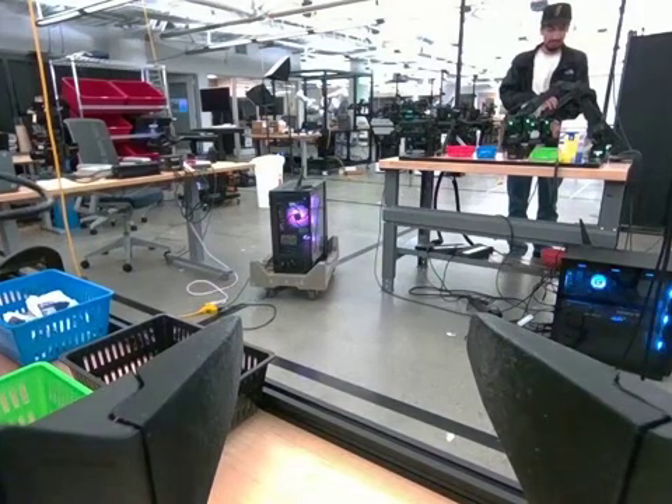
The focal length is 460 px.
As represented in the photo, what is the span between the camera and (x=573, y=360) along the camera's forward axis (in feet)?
0.260

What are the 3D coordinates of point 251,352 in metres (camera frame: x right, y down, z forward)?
(-0.077, 0.090, 0.404)

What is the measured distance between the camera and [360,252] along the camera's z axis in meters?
3.233

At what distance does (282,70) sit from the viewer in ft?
14.778

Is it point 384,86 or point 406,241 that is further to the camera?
point 384,86

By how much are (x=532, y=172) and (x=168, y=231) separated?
2.932m

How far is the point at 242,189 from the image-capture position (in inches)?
194.37

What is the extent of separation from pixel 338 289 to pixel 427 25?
10.822 feet

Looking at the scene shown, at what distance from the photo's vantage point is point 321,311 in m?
2.325

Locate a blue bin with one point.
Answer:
[44, 315]

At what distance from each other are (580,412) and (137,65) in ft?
15.989

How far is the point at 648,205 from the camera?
2.948 m

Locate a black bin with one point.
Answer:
[153, 349]

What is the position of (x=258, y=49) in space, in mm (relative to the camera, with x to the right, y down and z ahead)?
(-845, -2185, 4844)

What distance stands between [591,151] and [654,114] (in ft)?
3.443

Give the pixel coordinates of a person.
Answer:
[548,91]

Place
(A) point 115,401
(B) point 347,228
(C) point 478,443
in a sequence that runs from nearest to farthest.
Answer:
(A) point 115,401
(C) point 478,443
(B) point 347,228

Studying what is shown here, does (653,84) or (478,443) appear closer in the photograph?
(478,443)

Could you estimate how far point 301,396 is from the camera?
389 mm

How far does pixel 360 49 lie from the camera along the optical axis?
4.728 meters

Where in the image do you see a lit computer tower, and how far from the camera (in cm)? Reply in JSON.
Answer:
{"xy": [297, 223], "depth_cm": 253.2}
